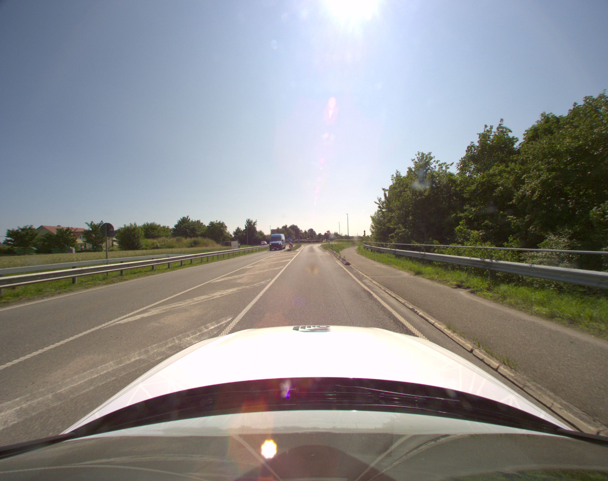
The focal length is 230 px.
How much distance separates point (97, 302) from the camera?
232 inches

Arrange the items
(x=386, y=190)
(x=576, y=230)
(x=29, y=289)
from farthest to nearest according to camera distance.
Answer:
1. (x=386, y=190)
2. (x=29, y=289)
3. (x=576, y=230)

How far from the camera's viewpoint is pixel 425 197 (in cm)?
1433

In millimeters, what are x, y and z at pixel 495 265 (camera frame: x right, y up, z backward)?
(5474, -761, -6648)

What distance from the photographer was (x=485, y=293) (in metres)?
5.66

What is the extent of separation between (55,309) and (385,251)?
54.0ft

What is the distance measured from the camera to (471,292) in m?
6.01

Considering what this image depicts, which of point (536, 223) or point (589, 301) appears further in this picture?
point (536, 223)

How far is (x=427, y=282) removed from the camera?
299 inches

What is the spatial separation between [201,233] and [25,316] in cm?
6858

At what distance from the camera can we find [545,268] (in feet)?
16.9

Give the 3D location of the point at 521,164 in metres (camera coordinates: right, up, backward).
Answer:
(7.53, 2.61, -8.05)

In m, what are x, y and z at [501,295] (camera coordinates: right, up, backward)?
(4.49, -1.30, -5.29)

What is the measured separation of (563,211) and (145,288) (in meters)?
13.0

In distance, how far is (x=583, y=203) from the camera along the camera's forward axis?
21.0ft

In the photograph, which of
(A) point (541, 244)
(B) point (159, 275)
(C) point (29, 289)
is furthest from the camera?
(B) point (159, 275)

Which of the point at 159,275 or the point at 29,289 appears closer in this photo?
the point at 29,289

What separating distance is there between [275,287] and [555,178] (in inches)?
343

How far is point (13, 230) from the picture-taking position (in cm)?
5673

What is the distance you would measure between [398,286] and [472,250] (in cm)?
338

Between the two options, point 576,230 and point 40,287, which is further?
point 40,287

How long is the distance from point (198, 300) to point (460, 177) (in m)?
14.2

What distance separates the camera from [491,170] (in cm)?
987
